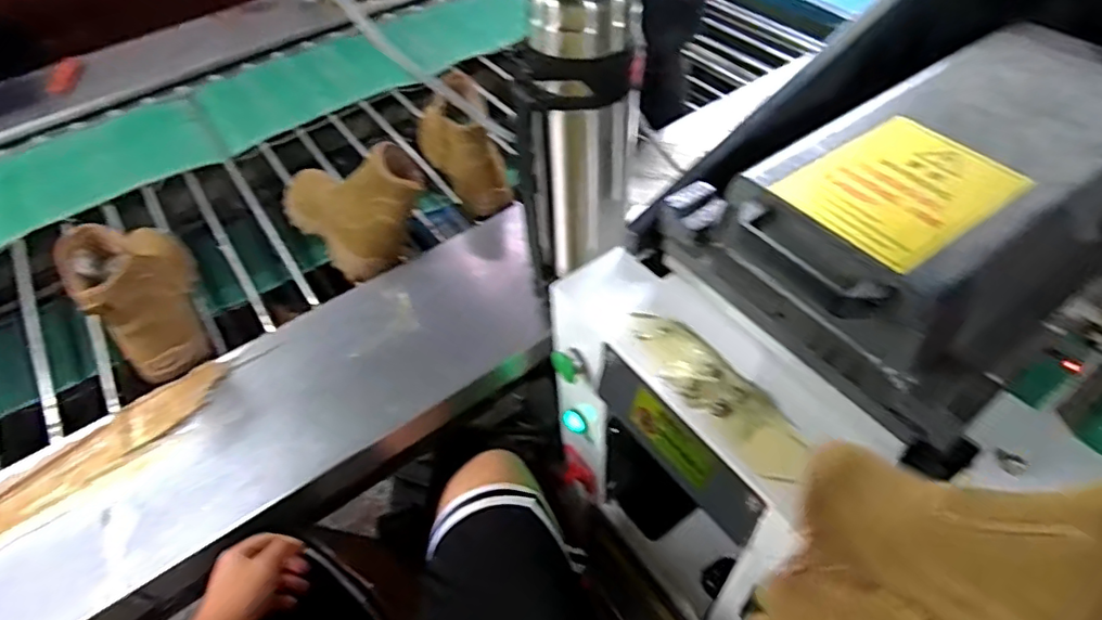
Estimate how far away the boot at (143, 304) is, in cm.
83.9
